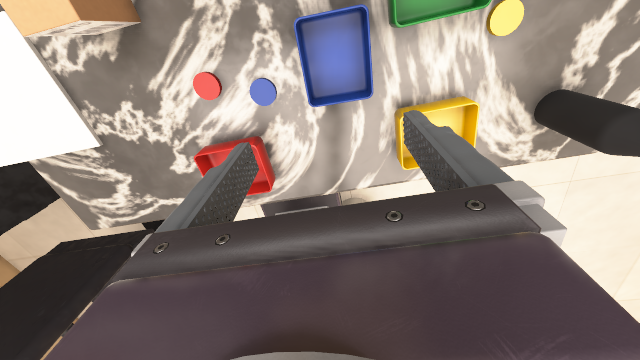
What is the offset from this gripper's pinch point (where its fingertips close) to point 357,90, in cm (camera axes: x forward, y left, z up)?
(23.1, -5.8, 12.1)

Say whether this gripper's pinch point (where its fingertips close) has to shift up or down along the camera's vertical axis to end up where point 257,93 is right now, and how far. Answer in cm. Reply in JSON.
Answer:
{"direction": "up", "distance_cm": 11.7}

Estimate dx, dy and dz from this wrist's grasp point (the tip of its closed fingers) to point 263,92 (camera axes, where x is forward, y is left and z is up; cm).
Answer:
(23.2, 9.8, 11.8)

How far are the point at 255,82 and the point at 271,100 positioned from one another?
0.037 metres

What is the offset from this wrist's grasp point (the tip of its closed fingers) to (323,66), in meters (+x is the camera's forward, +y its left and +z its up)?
(0.214, -0.001, 0.153)

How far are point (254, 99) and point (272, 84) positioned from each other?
4.1 centimetres

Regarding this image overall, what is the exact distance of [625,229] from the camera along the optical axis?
5.068 ft

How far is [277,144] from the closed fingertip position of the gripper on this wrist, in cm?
30.5

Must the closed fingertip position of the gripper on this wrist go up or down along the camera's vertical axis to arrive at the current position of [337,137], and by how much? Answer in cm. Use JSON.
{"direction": "up", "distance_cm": 5.1}

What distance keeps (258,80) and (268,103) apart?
39 mm

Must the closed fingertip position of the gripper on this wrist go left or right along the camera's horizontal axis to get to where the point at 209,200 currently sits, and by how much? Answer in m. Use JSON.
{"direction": "left", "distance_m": 0.059}

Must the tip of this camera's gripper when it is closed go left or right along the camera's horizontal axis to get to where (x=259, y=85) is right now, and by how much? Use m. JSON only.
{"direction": "left", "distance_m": 0.104}

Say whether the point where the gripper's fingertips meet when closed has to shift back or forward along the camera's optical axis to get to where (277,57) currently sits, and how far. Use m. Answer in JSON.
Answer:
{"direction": "forward", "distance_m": 0.213}

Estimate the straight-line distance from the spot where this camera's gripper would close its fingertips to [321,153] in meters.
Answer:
0.298

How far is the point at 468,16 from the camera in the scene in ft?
1.180

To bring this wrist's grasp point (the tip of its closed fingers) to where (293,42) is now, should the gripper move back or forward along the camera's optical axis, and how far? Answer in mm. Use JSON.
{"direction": "forward", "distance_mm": 201}

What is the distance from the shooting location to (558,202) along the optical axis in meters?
1.459

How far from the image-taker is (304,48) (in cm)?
38.5

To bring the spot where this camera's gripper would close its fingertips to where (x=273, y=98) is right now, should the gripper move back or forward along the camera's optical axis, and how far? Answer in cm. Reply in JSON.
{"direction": "forward", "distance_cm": 23.6}

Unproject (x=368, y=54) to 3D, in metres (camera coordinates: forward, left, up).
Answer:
(0.357, -0.069, 0.179)
